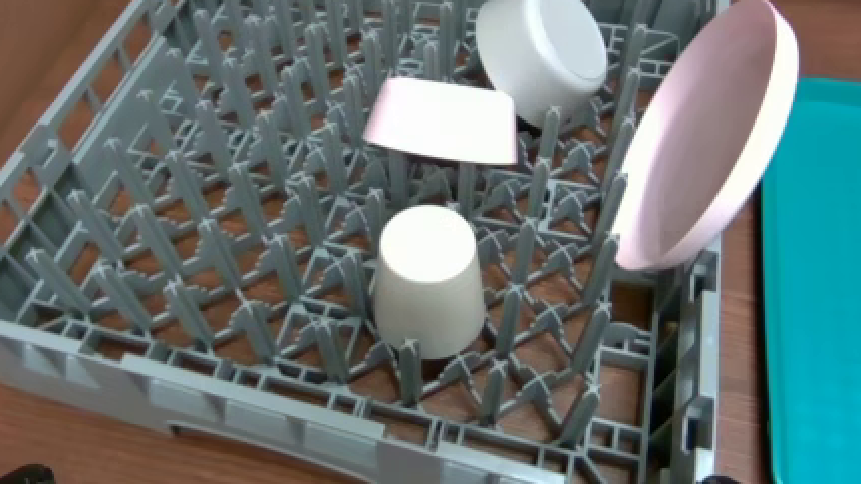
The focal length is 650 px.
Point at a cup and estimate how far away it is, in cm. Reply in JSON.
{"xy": [426, 298], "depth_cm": 38.7}
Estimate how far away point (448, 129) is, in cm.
44.3
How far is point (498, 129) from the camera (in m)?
0.453
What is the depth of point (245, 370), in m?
0.462
